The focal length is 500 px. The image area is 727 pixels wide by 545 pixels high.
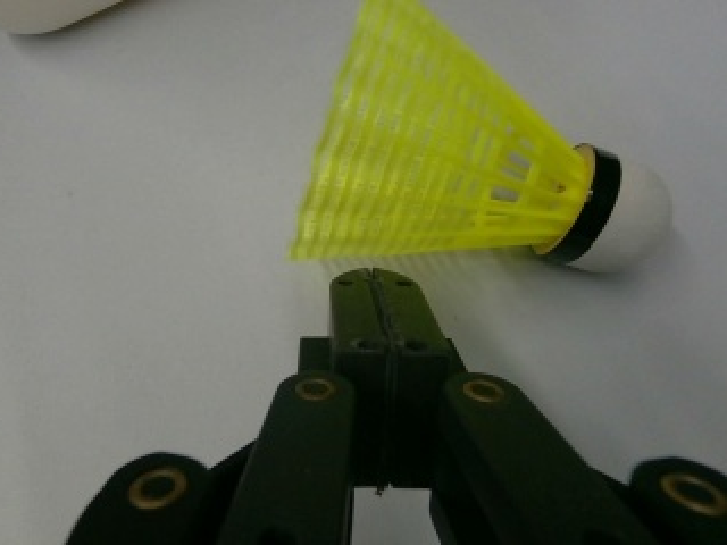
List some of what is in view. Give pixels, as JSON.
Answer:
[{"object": "meshed skirt", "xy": [430, 157]}]

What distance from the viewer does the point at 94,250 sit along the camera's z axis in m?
0.142

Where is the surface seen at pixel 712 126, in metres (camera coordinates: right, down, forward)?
(0.092, -0.039, 0.139)

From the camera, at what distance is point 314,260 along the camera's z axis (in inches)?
5.29

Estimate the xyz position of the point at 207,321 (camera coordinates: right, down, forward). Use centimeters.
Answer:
(-4.2, 1.3, 13.0)

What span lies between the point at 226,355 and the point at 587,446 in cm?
8.7

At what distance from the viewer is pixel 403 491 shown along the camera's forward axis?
0.097 meters

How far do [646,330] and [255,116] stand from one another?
123mm

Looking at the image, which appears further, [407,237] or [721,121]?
[721,121]

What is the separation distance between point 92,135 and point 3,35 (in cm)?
7.2

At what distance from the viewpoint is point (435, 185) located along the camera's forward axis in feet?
0.313

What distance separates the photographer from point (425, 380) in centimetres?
7.3

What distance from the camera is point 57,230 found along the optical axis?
146mm

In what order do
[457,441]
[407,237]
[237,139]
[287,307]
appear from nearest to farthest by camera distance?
[457,441], [407,237], [287,307], [237,139]

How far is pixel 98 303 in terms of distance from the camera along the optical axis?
13.5 cm

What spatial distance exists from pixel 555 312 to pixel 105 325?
119 mm

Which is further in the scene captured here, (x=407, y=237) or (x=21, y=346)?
(x=21, y=346)

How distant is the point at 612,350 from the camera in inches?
4.70
